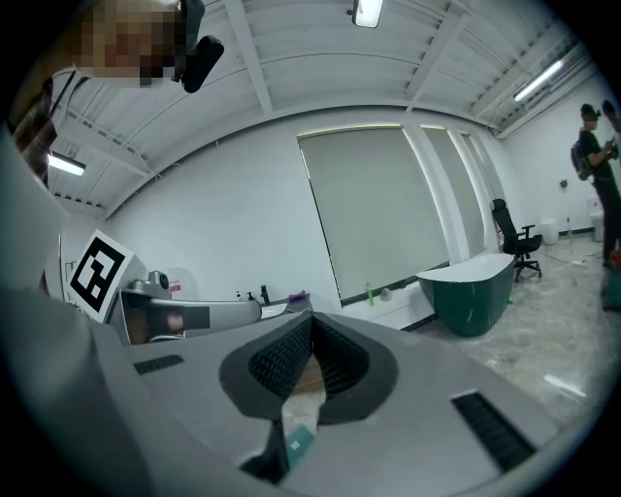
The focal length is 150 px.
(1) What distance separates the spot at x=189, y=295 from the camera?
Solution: ~1.320m.
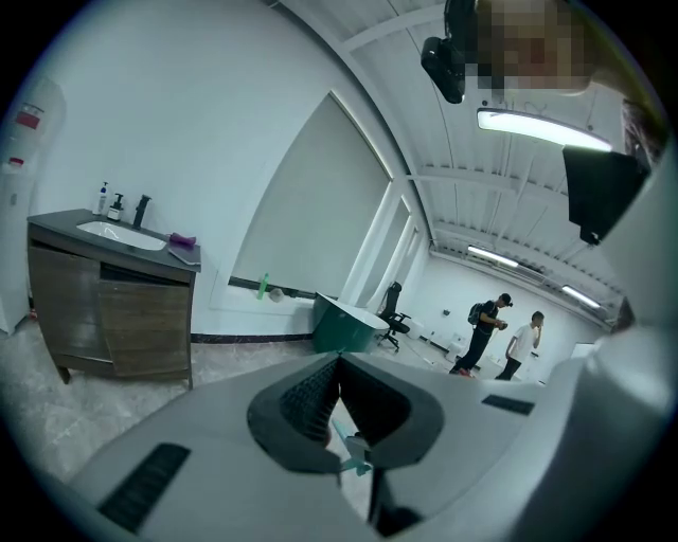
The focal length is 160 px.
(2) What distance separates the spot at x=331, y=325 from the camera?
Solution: ~1.400m.
